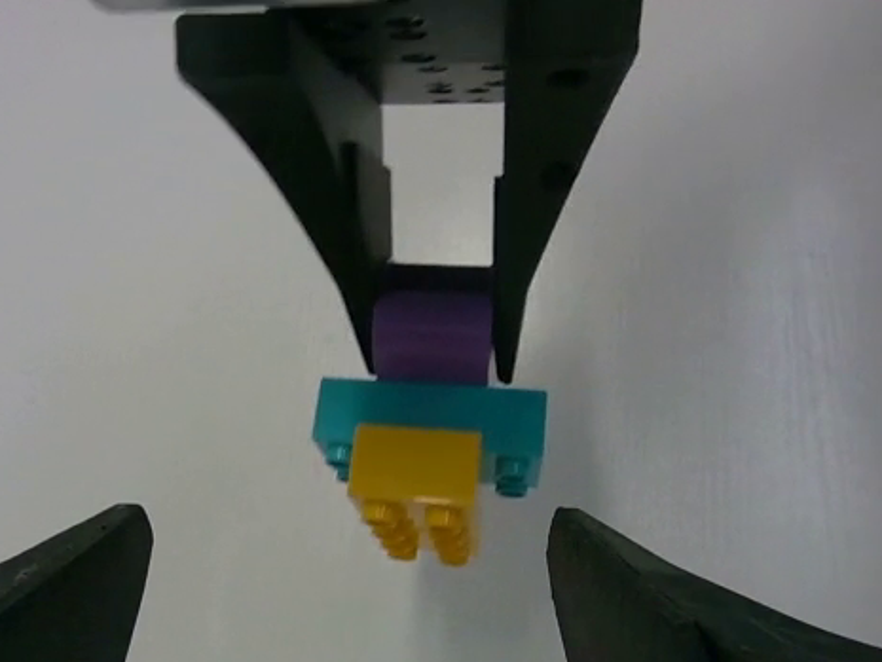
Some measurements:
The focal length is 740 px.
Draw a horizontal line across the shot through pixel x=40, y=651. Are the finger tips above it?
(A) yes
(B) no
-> A
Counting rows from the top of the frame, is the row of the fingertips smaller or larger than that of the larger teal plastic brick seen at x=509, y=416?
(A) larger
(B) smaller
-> A
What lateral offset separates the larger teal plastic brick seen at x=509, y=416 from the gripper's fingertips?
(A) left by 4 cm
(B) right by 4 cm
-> B
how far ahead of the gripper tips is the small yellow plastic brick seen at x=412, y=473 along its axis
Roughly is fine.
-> 3 cm
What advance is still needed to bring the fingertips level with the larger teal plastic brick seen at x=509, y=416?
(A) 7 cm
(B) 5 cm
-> B
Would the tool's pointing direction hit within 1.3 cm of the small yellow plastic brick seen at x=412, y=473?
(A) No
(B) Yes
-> A
